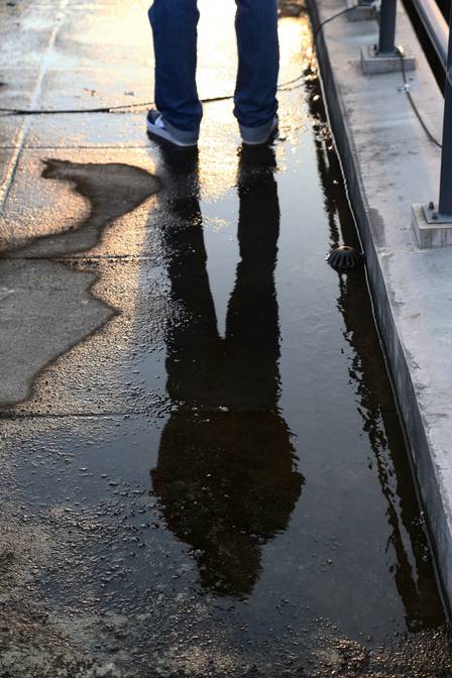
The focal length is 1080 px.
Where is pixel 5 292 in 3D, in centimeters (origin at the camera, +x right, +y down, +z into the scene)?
(-77, -16, 375)

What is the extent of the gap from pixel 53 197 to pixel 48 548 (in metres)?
2.18

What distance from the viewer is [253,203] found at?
4.39m

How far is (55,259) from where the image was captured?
398 cm

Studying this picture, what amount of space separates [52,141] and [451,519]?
3274 millimetres

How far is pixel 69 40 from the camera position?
641 centimetres

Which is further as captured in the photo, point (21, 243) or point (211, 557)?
point (21, 243)

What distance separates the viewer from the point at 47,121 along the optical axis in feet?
17.2

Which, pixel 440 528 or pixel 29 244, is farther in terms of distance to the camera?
pixel 29 244

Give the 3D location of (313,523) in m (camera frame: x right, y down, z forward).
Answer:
(0.21, 0.45, 2.64)

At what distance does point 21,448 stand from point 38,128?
8.44 ft

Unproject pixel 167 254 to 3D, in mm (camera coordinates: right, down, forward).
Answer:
(-215, -312, 3986)

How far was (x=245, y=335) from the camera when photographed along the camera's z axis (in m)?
3.47

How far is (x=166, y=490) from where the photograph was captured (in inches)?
110

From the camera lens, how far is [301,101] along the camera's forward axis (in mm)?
5492

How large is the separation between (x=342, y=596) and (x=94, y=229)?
2182mm

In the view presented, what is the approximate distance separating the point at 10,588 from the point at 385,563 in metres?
0.88

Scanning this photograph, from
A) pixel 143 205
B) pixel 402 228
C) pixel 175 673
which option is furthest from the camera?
pixel 143 205

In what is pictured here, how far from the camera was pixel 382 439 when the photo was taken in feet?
9.67

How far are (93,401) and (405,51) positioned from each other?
10.2 ft

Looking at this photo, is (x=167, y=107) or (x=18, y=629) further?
(x=167, y=107)

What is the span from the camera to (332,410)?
10.0 feet

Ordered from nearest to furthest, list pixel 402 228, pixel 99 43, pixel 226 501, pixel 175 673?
pixel 175 673
pixel 226 501
pixel 402 228
pixel 99 43
